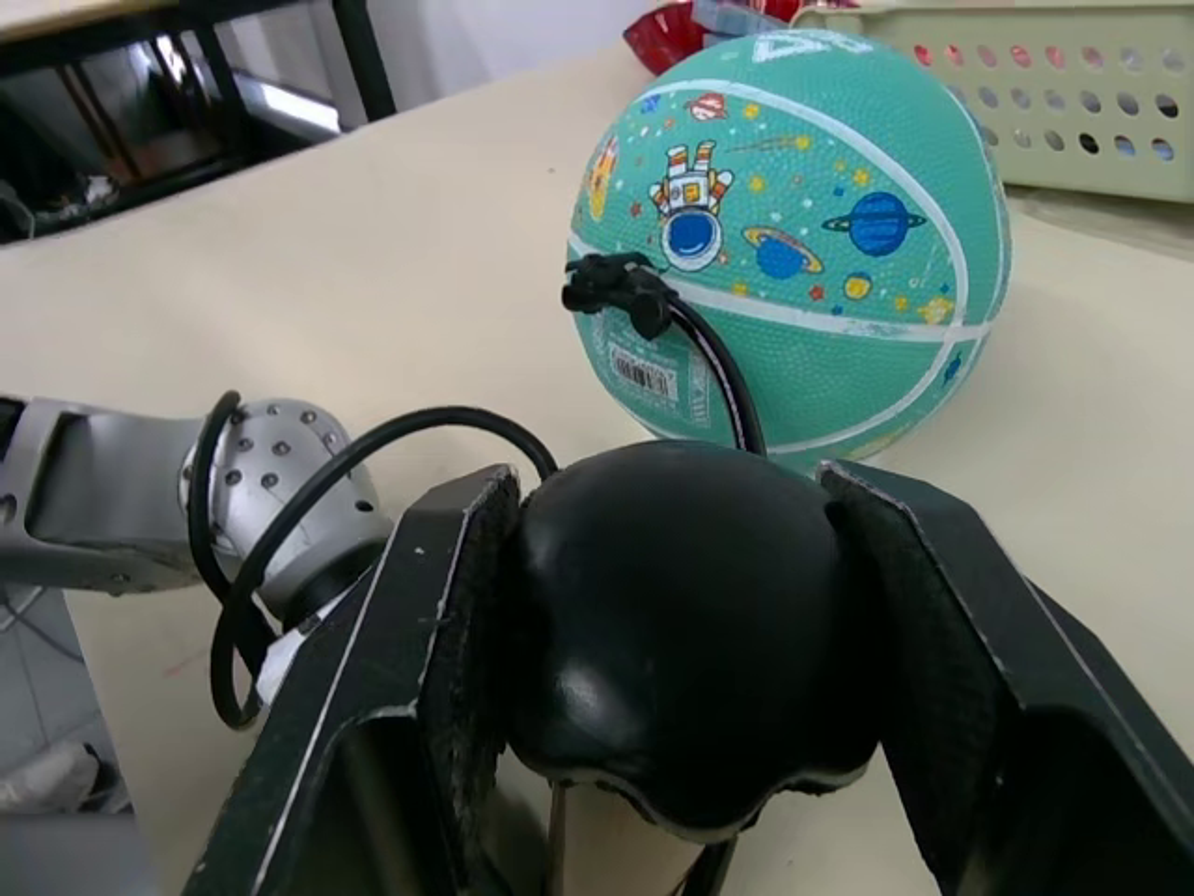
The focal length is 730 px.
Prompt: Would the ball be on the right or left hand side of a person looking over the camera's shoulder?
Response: right

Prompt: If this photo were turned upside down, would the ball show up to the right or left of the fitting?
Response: left

